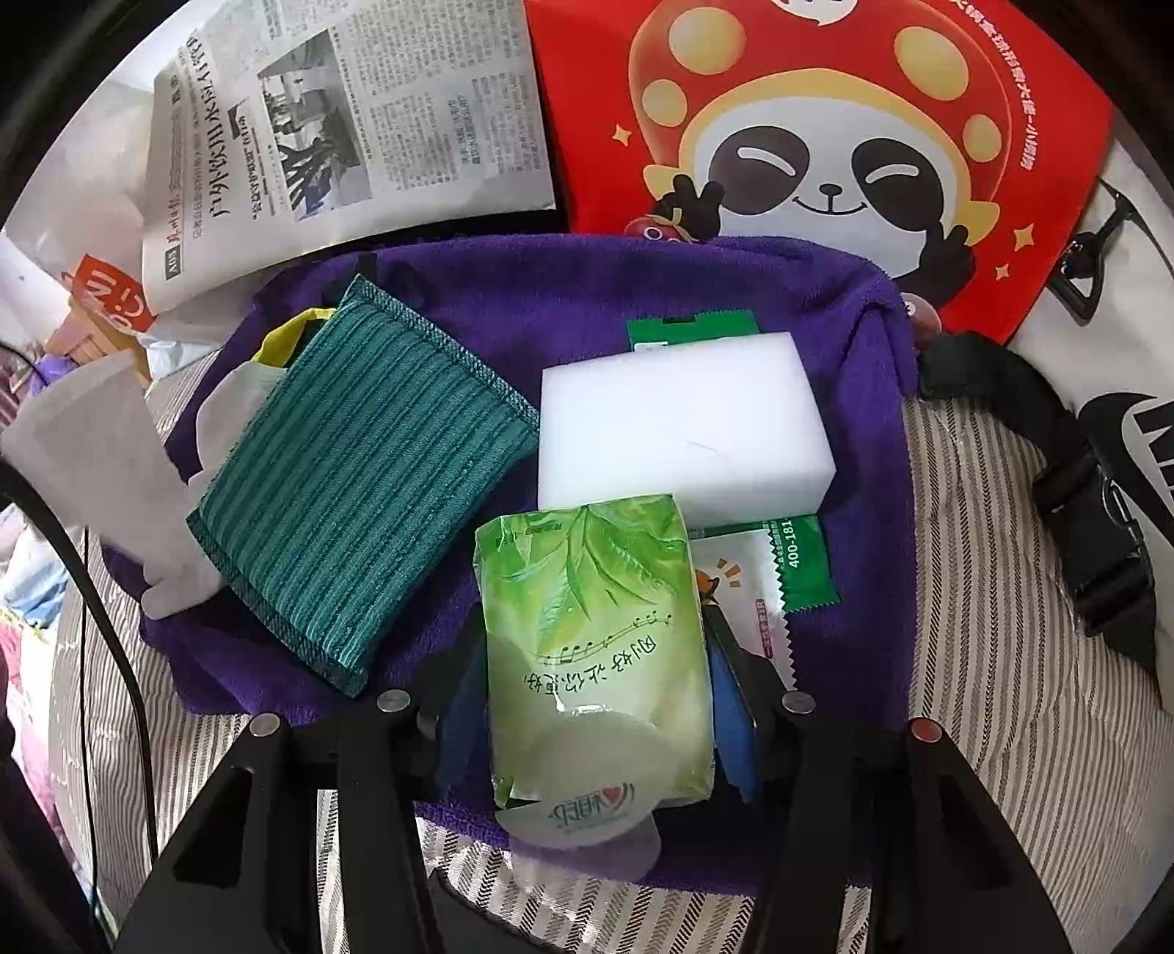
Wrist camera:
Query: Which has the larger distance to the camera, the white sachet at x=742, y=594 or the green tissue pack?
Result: white sachet
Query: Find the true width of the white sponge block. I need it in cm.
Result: 5
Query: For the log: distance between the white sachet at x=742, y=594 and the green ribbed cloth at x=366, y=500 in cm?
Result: 12
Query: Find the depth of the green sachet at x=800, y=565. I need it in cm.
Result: 13
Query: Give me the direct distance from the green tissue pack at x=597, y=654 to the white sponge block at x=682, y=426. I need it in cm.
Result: 6
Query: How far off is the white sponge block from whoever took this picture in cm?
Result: 12
